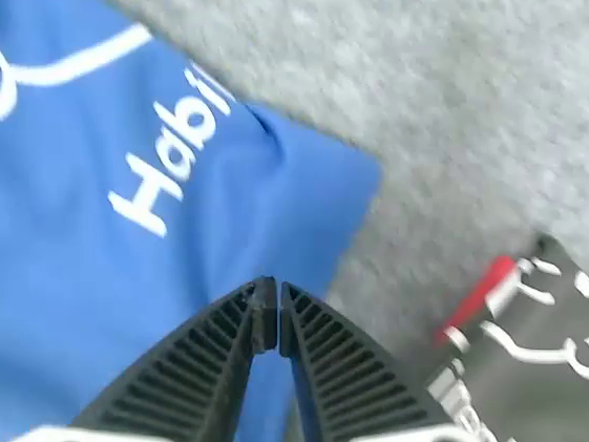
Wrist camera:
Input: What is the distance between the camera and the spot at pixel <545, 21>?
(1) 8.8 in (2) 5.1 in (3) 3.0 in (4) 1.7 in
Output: 1
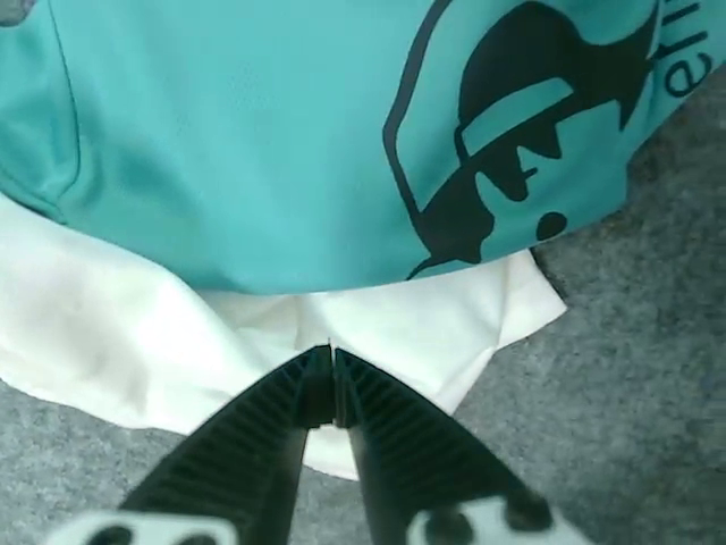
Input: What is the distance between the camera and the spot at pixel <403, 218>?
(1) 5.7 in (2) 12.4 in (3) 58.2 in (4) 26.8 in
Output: 1
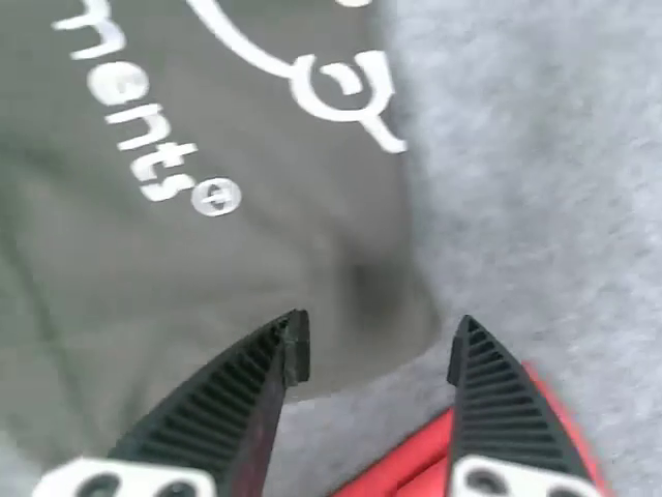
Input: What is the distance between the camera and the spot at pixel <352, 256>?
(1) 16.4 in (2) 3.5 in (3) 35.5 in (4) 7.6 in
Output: 4
